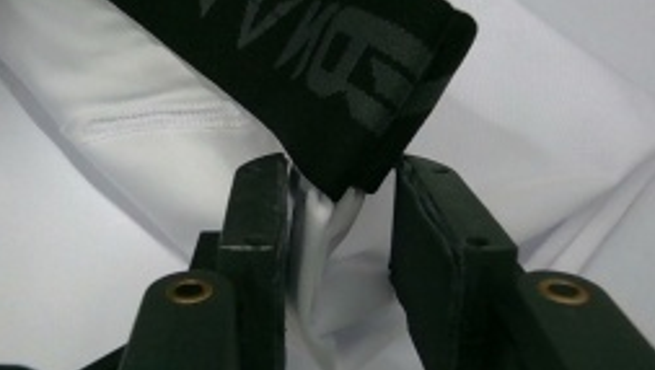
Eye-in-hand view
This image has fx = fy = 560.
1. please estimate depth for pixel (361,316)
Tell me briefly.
Its depth is about 4.3 inches.
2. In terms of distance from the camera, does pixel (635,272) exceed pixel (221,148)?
Yes.
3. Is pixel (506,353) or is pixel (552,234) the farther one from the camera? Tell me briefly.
Pixel (552,234) is farther.
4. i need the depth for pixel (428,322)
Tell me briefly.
Roughly 3.2 inches from the viewpoint.
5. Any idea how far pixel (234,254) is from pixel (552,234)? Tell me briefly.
Estimated: 4.2 inches.
